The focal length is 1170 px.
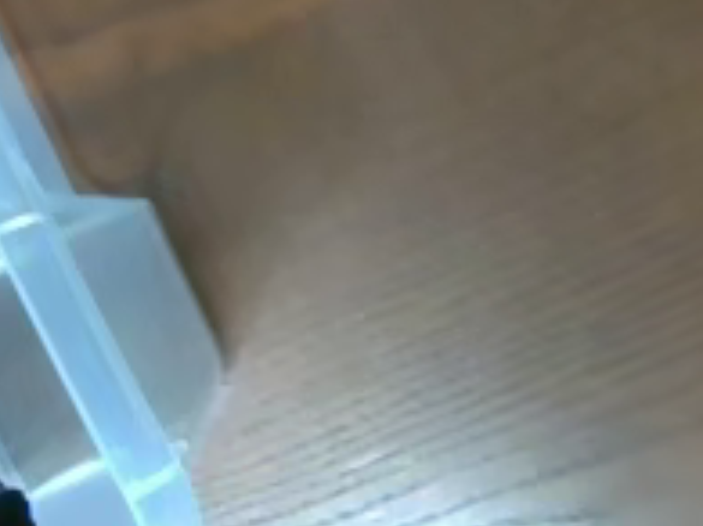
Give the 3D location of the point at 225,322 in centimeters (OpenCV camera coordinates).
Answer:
(-3.6, 1.7, 37.2)

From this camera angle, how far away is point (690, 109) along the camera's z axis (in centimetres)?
34.6

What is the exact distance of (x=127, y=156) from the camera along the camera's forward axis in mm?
369

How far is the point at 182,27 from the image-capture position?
1.188 feet

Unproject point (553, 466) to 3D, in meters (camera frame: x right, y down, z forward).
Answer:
(0.064, 0.063, 0.366)

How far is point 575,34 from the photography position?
0.347 m

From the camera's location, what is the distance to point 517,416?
36.5 cm

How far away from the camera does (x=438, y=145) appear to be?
35.7cm

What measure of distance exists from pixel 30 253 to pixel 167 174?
0.131 meters

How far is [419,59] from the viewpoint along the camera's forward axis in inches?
13.94

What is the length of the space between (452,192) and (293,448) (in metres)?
0.092

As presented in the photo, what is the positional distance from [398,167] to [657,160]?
7.9 cm

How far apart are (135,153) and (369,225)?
73mm

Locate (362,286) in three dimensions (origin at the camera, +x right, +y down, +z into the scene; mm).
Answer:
(5, 7, 366)

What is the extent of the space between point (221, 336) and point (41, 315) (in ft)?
0.443

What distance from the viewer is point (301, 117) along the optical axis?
361 mm

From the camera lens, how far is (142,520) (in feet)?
0.801

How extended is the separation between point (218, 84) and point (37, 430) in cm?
11.6
